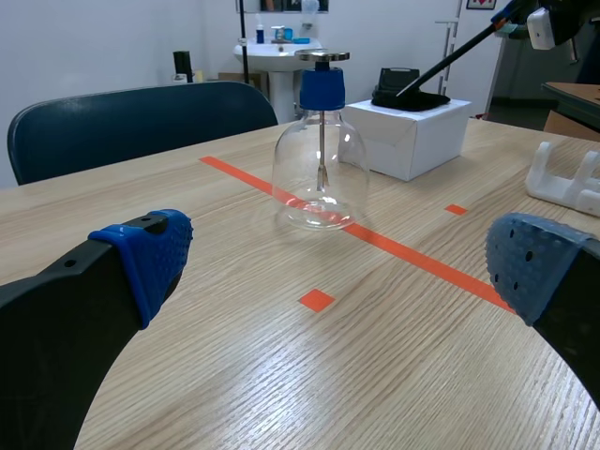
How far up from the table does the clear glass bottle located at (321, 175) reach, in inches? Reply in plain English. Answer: In this pose, the height of the clear glass bottle located at (321, 175) is 4.1 inches.
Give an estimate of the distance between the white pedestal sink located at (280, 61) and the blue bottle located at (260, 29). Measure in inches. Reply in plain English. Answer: The real-world distance between the white pedestal sink located at (280, 61) and the blue bottle located at (260, 29) is approximately 14.8 inches.
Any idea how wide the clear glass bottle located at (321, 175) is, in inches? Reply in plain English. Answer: The true width of the clear glass bottle located at (321, 175) is 3.4 inches.
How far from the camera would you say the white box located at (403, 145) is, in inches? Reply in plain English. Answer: Measured from the camera, the white box located at (403, 145) is 17.7 inches away.
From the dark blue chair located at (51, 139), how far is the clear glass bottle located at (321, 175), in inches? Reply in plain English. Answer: A string stretched from the dark blue chair located at (51, 139) to the clear glass bottle located at (321, 175) would measure 17.3 inches.
